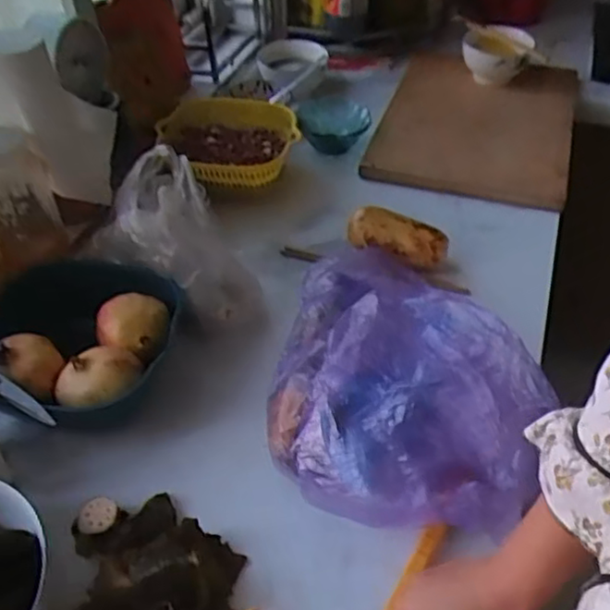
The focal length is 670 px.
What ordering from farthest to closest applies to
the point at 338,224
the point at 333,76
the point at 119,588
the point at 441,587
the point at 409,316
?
the point at 333,76
the point at 338,224
the point at 409,316
the point at 119,588
the point at 441,587

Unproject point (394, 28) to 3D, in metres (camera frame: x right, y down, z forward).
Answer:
(0.161, -0.498, 1.216)

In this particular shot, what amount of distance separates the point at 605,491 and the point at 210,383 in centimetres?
44.6

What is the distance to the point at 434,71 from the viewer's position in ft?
3.887

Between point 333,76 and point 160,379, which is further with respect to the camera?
point 333,76

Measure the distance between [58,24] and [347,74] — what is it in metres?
0.580

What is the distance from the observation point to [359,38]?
3.917 feet

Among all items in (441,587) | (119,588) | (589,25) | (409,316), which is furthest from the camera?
(589,25)

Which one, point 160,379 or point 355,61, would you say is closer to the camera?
point 160,379

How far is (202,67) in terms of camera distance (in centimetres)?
103.8

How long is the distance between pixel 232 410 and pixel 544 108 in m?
0.782

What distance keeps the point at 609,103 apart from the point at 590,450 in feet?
3.126

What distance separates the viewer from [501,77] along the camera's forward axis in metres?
1.134

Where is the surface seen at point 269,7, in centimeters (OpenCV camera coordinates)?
(-5.8, -49.2, 112.9)

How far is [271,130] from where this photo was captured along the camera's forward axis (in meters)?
0.976

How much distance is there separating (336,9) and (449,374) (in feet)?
2.436

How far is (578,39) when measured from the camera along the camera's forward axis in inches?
56.66

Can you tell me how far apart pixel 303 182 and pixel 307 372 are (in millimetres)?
369

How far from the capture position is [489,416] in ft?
2.063

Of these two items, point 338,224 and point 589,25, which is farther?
point 589,25

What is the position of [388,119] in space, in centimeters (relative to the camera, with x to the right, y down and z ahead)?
(12.7, -28.0, 101.7)

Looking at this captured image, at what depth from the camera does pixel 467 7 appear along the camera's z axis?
1365 millimetres

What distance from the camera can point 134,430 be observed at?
67.8cm
